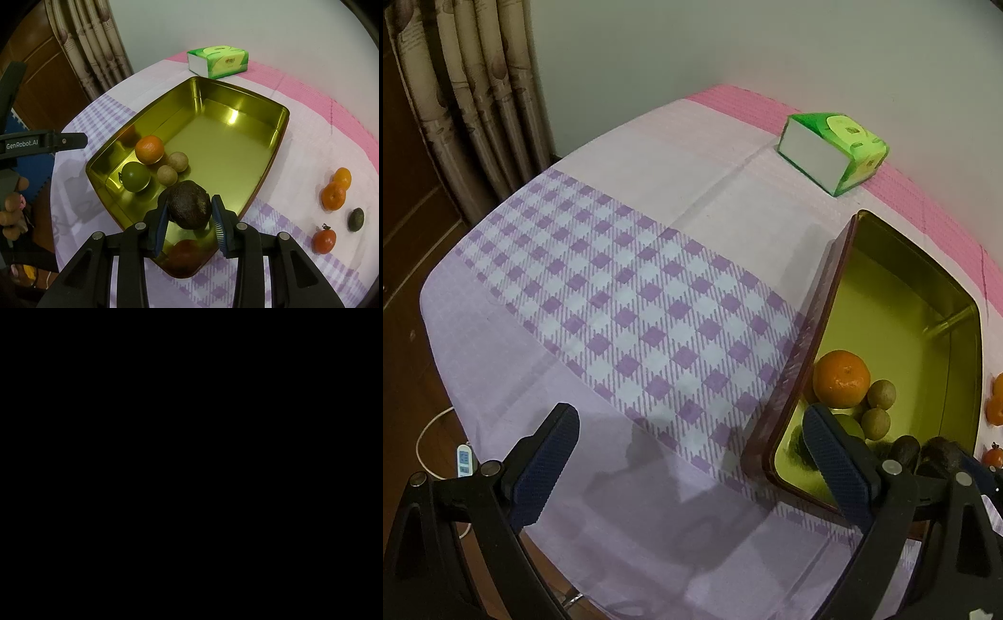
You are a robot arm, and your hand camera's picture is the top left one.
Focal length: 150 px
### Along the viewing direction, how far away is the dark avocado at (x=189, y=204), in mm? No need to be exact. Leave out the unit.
100

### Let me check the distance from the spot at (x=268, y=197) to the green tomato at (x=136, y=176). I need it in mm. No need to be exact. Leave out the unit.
154

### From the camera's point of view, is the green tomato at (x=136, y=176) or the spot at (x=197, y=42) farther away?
spot at (x=197, y=42)

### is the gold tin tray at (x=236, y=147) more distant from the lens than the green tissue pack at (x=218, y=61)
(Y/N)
N

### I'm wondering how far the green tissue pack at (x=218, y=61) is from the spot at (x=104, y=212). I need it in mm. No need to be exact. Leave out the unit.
355

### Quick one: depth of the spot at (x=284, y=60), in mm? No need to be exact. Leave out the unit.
282

